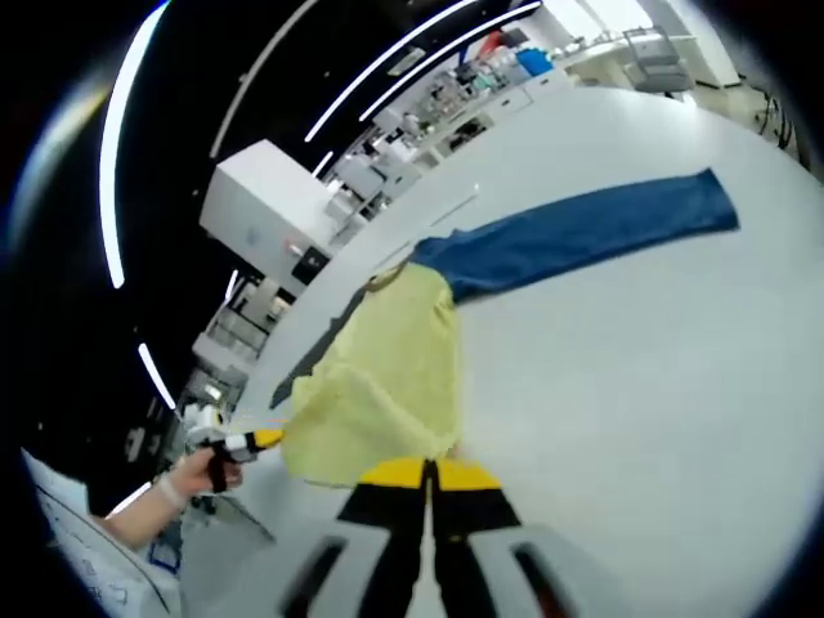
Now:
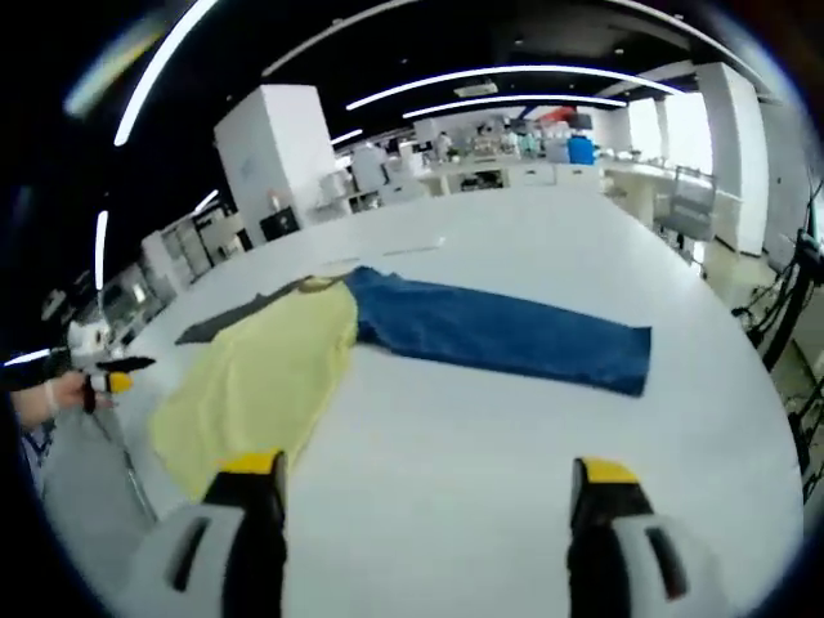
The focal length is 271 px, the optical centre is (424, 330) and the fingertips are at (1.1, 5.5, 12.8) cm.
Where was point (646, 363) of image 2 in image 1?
[725, 196]
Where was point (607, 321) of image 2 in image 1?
[670, 178]
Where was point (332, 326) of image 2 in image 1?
[424, 301]
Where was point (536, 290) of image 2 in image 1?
[592, 181]
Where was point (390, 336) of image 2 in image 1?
[488, 280]
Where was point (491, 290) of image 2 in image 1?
[555, 199]
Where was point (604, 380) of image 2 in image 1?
[704, 224]
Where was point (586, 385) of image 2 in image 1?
[687, 236]
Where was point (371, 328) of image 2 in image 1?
[465, 283]
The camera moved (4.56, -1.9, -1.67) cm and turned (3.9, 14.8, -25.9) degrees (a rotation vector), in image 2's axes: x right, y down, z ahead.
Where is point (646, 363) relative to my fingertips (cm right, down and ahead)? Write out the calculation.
Same point in image 1: (725, 196)
Lens distortion: too large to triangulate
Estimated depth ≈ 17.8 cm
Right of the camera ≈ 19.5 cm
Down from the camera ≈ 2.8 cm
From the fingertips = (right, down, depth) − fingertips = (19.5, 2.8, 17.8) − (1.1, 5.5, 12.8) = (18.4, -2.7, 5.0) cm
Between the fingers? no
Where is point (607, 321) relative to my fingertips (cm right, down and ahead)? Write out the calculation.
Same point in image 1: (670, 178)
Lens distortion: too large to triangulate
Estimated depth ≈ 23.6 cm
Right of the camera ≈ 18.9 cm
Down from the camera ≈ -1.0 cm
From the fingertips = (right, down, depth) − fingertips = (18.9, -1.0, 23.6) − (1.1, 5.5, 12.8) = (17.8, -6.5, 10.8) cm
Between the fingers? no
